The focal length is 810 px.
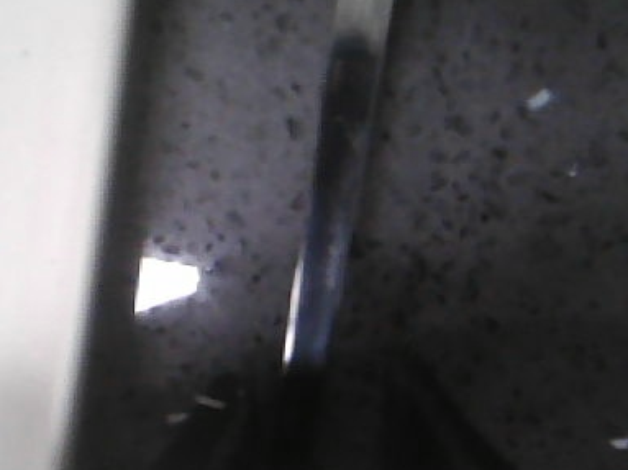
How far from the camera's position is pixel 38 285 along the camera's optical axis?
0.400 feet

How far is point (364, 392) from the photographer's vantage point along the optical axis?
0.412 feet

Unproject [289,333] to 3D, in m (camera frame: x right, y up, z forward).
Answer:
(-0.004, -0.015, 0.124)

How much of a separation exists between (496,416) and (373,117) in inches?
1.96

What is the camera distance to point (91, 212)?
0.12 metres

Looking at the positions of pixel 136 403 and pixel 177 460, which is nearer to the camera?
pixel 177 460

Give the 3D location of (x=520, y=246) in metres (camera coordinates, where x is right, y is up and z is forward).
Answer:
(0.031, -0.002, 0.122)

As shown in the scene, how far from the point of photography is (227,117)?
0.394 feet

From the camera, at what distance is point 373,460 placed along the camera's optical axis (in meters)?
0.13

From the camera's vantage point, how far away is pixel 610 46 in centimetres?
11.8

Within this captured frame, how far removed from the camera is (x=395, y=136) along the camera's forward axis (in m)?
0.12

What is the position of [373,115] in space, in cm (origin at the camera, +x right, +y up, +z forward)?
(0.9, 1.8, 12.0)

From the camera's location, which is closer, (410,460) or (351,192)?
(410,460)

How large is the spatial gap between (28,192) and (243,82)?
0.04m

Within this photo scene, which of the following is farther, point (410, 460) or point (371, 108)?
point (371, 108)

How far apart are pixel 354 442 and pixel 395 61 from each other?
59 millimetres

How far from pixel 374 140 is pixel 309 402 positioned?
4.1 centimetres

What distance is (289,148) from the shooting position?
121mm

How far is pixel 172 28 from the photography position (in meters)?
0.12

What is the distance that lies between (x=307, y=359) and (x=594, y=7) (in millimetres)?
67

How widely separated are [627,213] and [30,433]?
9.6cm
